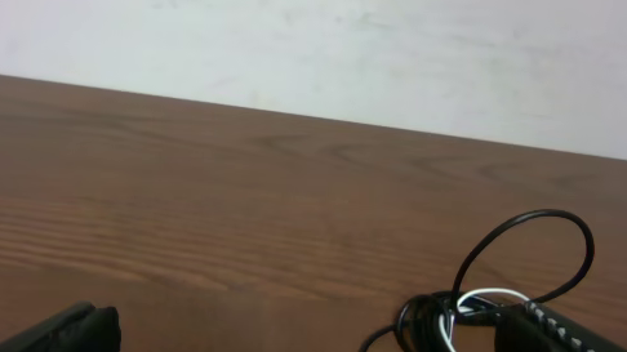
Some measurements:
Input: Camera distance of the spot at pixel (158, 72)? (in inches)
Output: Around 22.8 inches.
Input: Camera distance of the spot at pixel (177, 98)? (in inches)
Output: Around 23.7 inches.
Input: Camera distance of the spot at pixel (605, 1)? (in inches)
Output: Around 21.3 inches.
